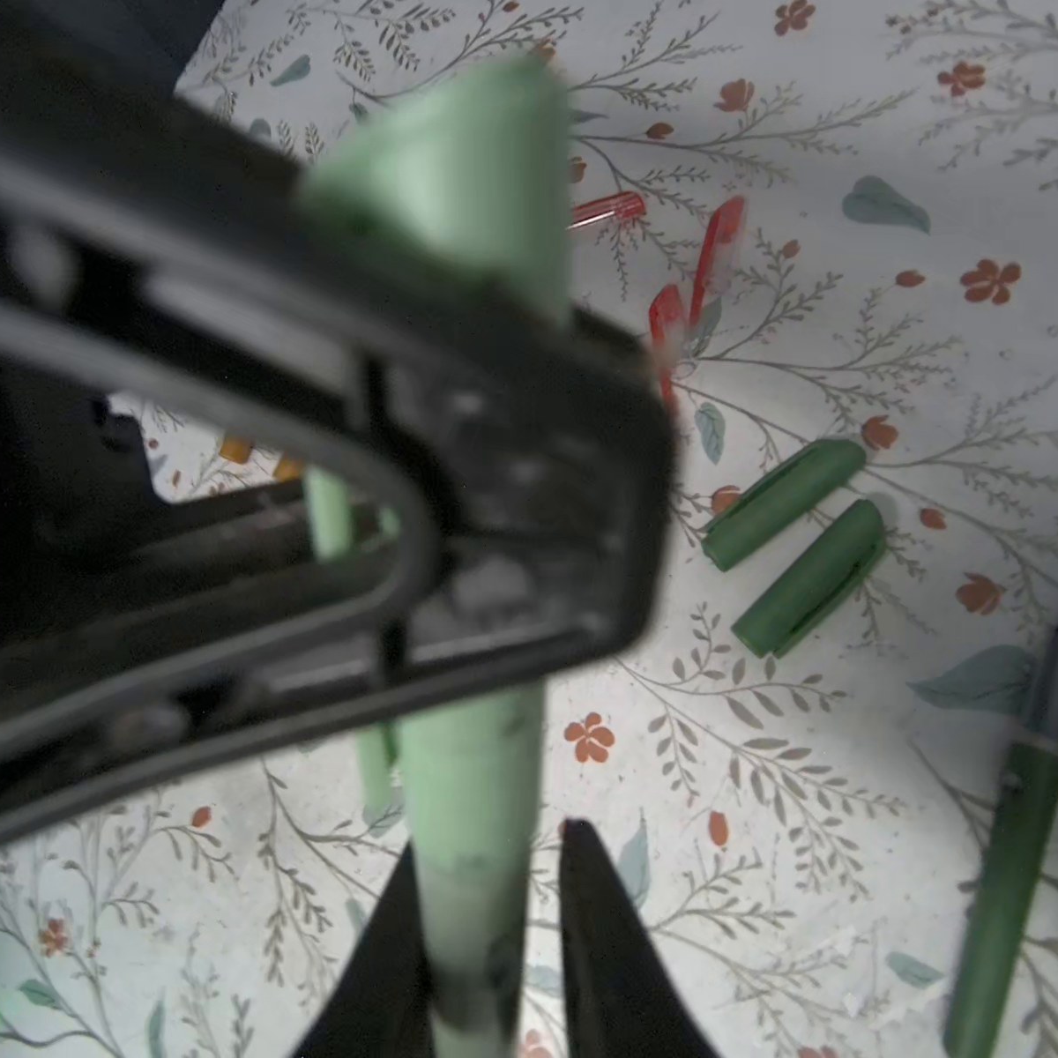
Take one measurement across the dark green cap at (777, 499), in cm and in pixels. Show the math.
Physical span ~ 5.8 cm
Edge pixels: (706, 554), (852, 442)
Span in pixels = sqrt((852 - 706)**2 + (554 - 442)**2) = 184 px
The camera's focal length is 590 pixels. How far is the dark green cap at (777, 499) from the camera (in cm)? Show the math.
Depth = focal length * physical span / span in pixels = 590 * 5.8 / 184 = 18.6 cm
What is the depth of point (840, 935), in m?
0.173
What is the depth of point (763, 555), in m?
0.206
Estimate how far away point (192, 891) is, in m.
0.255
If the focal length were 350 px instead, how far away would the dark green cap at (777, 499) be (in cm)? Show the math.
Depth = focal length * physical span / span in pixels = 350 * 5.8 / 184 = 11.0 cm
